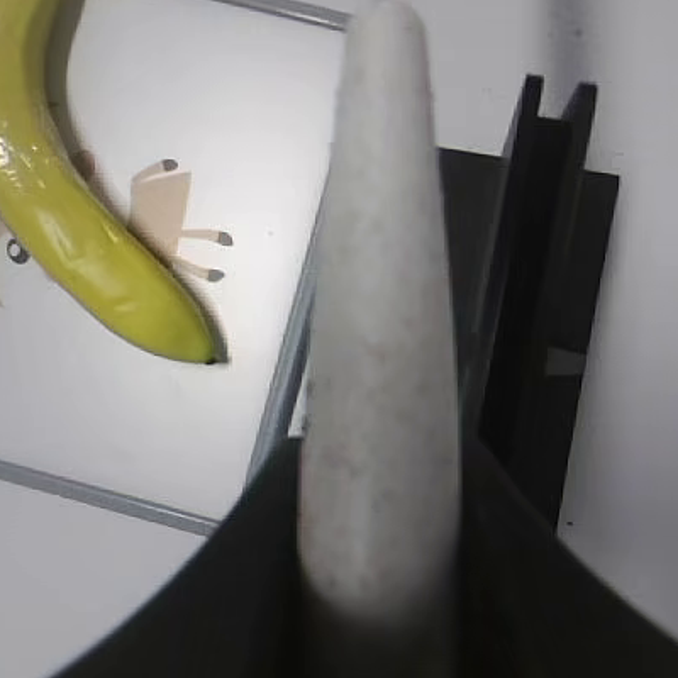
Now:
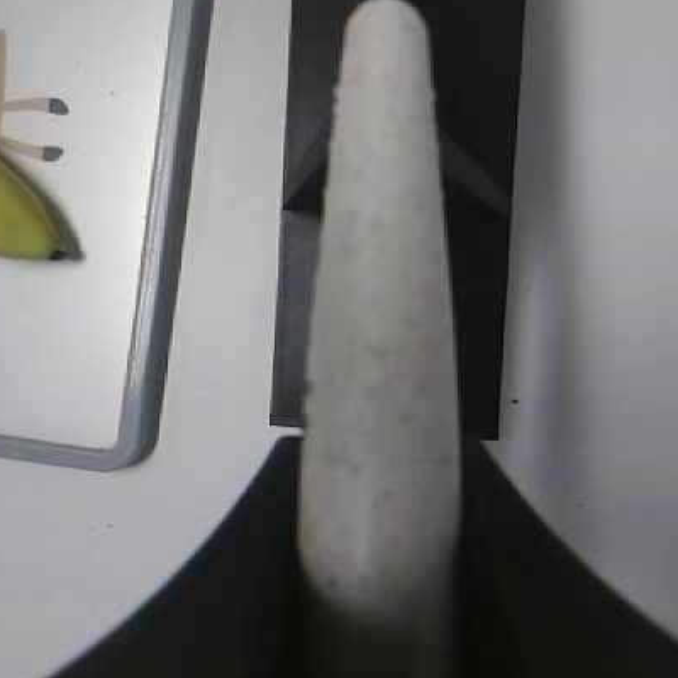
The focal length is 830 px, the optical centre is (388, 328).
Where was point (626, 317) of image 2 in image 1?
[674, 467]
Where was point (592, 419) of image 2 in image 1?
[636, 549]
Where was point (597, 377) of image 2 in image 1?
[644, 514]
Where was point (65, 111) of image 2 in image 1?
[230, 243]
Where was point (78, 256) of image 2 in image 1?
[225, 362]
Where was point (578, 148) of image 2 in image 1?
[648, 321]
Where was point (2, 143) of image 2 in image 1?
[176, 262]
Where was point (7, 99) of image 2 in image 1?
[185, 227]
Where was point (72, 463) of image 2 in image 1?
[197, 530]
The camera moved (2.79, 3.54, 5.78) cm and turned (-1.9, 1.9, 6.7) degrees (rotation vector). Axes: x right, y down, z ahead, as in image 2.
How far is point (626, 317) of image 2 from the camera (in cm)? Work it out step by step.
In image 1: (674, 467)
Lens distortion: small
Corrected for the turn = (674, 467) rotated by (1.9, -1.9, -6.7) degrees = (655, 405)
Disparity in y = 405 - 317 = 88 px
Pixels from centre = 405 - 328 = 77 px
Depth = (focal length · move down - pixels from centre · move ahead) / disparity = (830 · 3.54 - 77 · 5.78) / 88 = (2938.2 - 445.06) / 88 = 2493.14 / 88 = 28.3 cm
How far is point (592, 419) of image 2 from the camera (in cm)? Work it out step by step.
In image 1: (636, 549)
Lens distortion: small
Corrected for the turn = (636, 549) rotated by (1.9, -1.9, -6.7) degrees = (627, 490)
Disparity in y = 490 - 419 = 71 px
Pixels from centre = 490 - 328 = 162 px
Depth = (focal length · move down - pixels from centre · move ahead) / disparity = (830 · 3.54 - 162 · 5.78) / 71 = (2938.2 - 936.36) / 71 = 2001.84 / 71 = 28.2 cm
